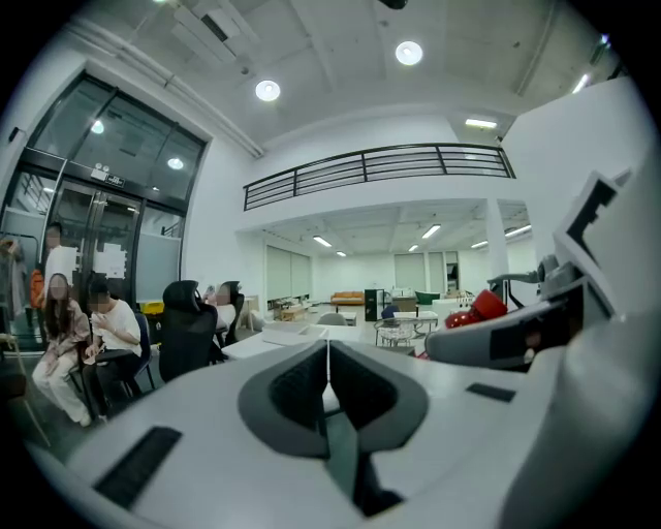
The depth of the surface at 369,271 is 6268 millimeters.
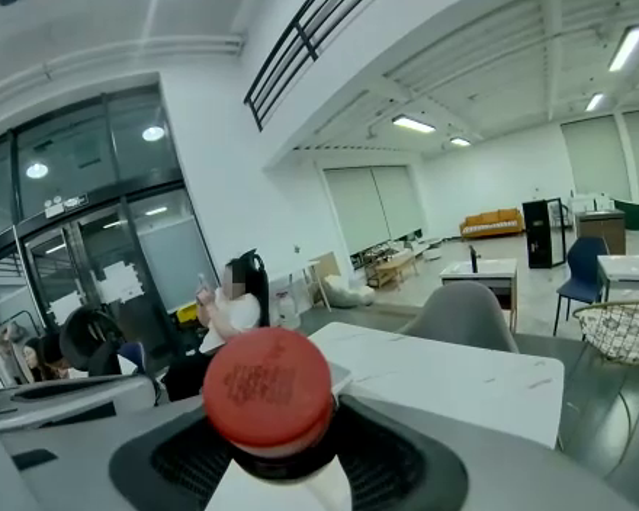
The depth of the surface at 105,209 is 2110 millimeters.
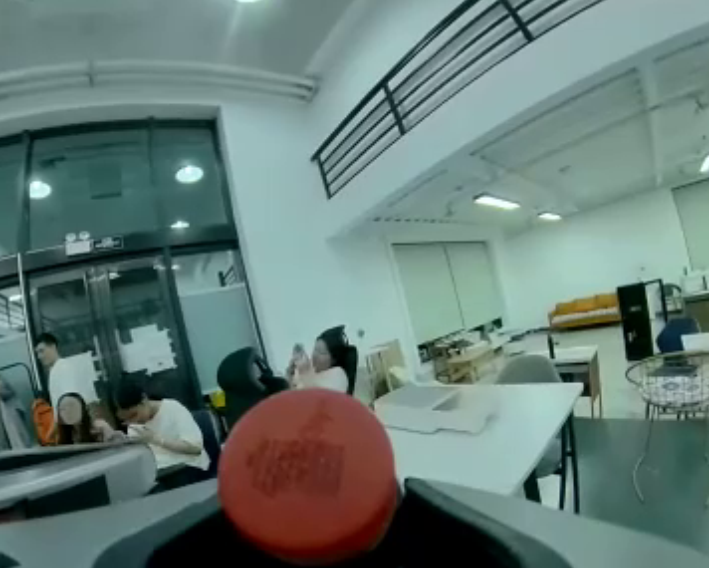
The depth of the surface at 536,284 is 5798 millimeters.
